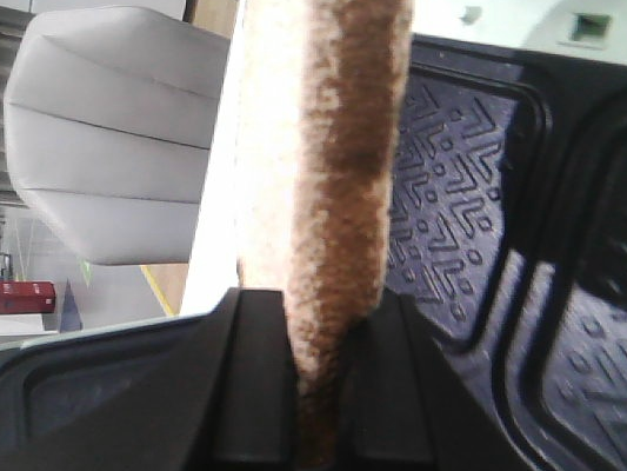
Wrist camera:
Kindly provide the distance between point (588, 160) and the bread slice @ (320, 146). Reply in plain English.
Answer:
Straight-line distance, point (588, 160) to the bread slice @ (320, 146): 0.14 meters.
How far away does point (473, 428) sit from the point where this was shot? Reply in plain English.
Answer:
Point (473, 428) sits 0.08 meters from the camera.
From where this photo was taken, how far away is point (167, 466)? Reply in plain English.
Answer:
From the lens, point (167, 466) is about 0.06 meters away.
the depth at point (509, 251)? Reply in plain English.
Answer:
The depth of point (509, 251) is 0.22 meters.
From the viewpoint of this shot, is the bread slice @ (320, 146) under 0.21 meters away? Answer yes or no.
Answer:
Yes
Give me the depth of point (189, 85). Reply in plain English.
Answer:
The camera is separated from point (189, 85) by 1.10 meters.
